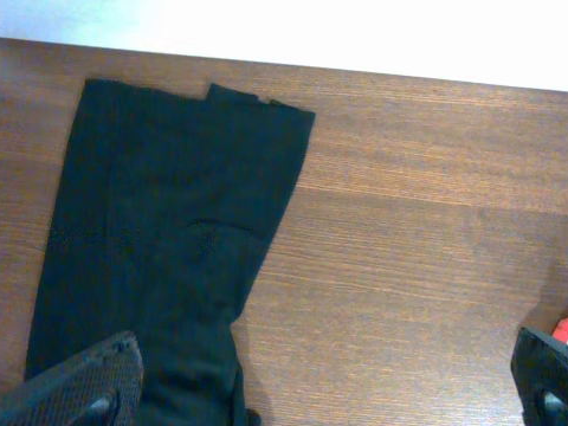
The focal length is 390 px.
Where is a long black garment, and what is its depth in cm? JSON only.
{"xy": [182, 165], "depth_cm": 41.9}
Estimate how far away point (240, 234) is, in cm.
40.6
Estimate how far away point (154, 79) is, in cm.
44.6
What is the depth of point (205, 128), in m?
0.429
